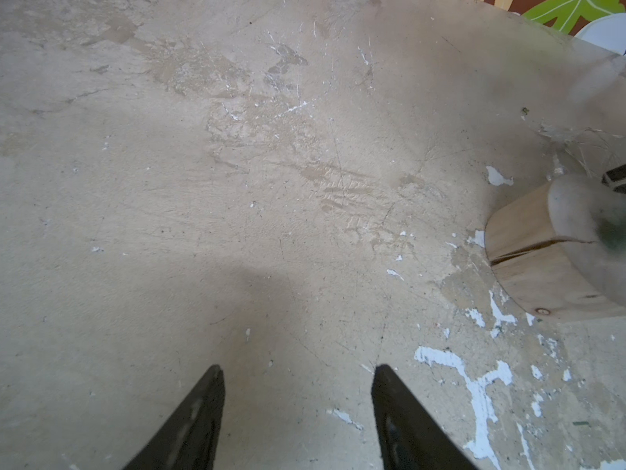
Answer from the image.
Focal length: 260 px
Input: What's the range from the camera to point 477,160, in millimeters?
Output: 259 millimeters, roughly.
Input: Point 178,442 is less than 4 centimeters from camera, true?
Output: No.
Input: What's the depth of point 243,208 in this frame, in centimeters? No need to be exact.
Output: Roughly 18 centimeters.
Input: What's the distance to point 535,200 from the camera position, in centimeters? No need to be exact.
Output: Maybe 19 centimeters.
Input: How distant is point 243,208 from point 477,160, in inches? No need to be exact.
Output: Roughly 9 inches in a straight line.
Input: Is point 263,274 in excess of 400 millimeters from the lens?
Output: No.
